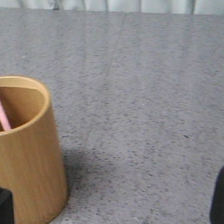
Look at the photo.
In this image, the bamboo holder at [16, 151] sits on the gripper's left.
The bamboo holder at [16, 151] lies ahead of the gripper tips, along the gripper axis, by 0.138 m.
